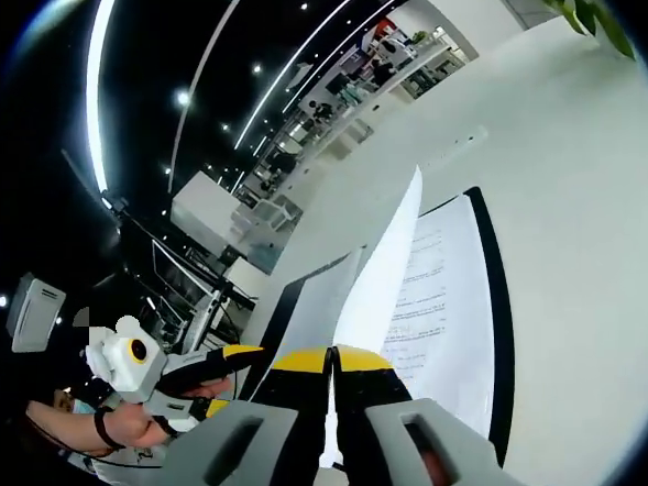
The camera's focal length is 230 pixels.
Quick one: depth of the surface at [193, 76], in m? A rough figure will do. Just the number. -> 2.09
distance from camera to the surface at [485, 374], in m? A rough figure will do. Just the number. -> 0.11
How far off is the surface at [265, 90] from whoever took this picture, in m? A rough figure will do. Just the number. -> 4.11
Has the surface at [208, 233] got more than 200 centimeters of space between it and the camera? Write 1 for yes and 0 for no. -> 1
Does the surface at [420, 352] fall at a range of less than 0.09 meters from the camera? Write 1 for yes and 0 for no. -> 0
